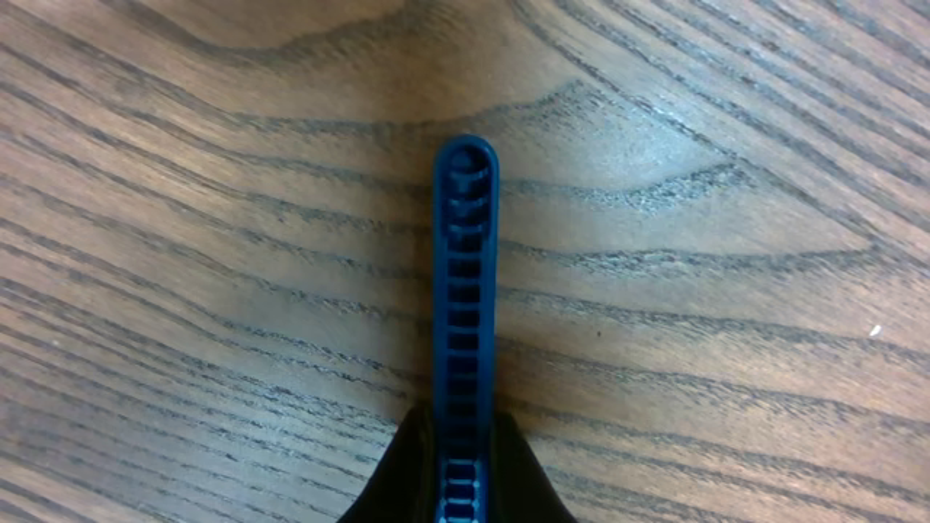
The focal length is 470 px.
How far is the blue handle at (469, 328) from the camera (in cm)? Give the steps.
Actual size ≈ 1.1 cm
Edges: (433, 328), (493, 329)
Size in the image = √((493 − 433)² + (329 − 328)²) = 60 px
Distance from the camera = focal length × actual size / size in the image = 470 × 1.1 / 60 = 8.6 cm
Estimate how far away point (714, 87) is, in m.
0.084
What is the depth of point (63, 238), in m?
0.091
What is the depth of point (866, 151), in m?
0.086
